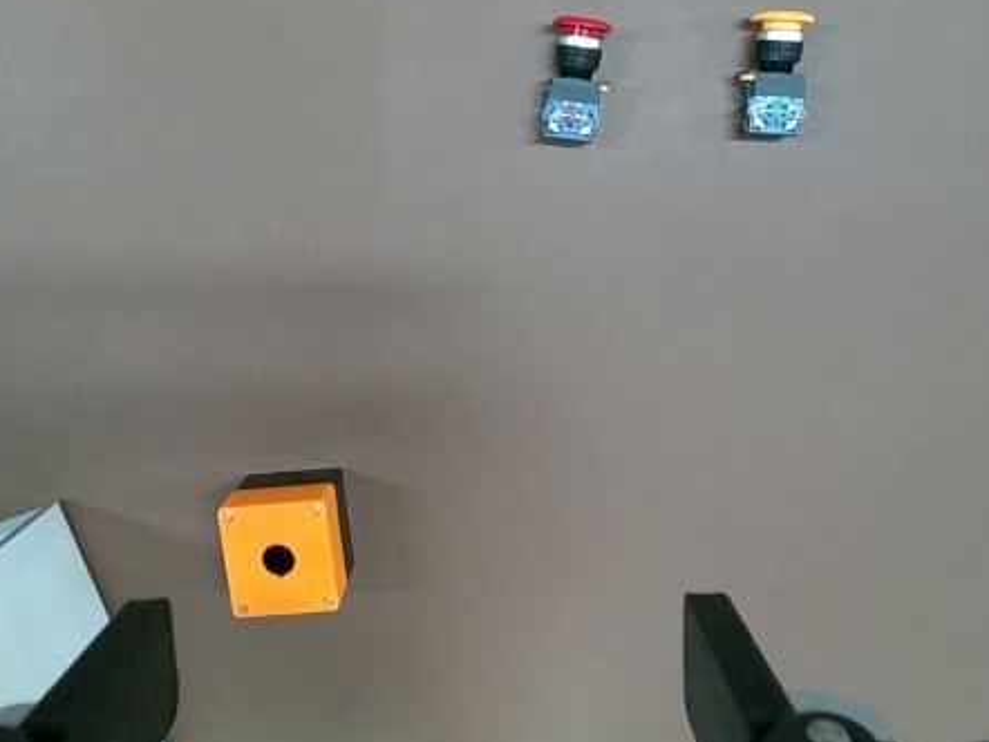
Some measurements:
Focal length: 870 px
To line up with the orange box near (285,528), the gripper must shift left.
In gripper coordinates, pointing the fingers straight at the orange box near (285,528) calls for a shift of 12 cm left and 14 cm down.
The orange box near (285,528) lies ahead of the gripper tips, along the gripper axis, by 39 cm.
